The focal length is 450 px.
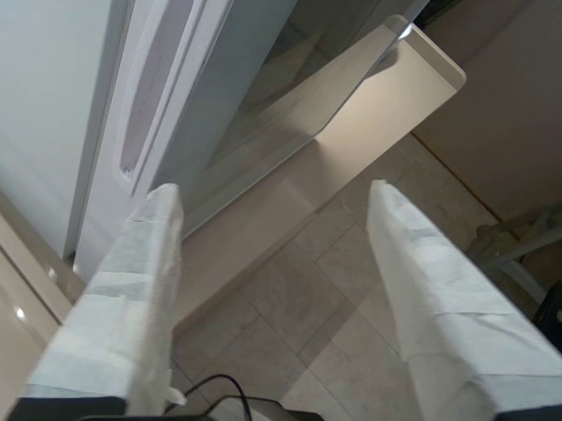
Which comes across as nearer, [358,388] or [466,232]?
[358,388]

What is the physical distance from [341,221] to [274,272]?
0.389 metres

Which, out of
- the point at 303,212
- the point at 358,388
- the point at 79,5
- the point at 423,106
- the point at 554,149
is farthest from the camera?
the point at 554,149

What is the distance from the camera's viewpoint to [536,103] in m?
1.881

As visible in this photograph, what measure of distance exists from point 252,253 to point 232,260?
0.026 m

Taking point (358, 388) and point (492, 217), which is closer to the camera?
point (358, 388)

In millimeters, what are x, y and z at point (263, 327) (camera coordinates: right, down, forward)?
(-59, 361, 1384)

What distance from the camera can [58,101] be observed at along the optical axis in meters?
0.242

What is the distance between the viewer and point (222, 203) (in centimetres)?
45.8

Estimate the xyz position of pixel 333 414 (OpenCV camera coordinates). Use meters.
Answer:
(0.156, 0.623, 1.383)

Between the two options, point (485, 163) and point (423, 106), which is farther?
point (485, 163)

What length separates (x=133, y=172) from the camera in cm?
24.6

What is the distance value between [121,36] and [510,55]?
6.552 ft

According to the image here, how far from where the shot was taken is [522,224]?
1951mm

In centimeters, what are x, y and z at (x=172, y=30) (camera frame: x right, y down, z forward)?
(-4.4, -7.2, 17.9)

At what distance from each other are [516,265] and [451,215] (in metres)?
0.402

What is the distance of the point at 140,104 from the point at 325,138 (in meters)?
0.468

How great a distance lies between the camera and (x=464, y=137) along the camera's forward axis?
6.940 ft

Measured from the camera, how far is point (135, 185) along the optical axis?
0.255m

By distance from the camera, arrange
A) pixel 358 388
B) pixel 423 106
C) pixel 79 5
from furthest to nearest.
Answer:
pixel 358 388
pixel 423 106
pixel 79 5

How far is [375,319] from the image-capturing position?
163.1cm

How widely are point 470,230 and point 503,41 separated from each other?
78.3 cm

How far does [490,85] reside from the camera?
195.3 cm
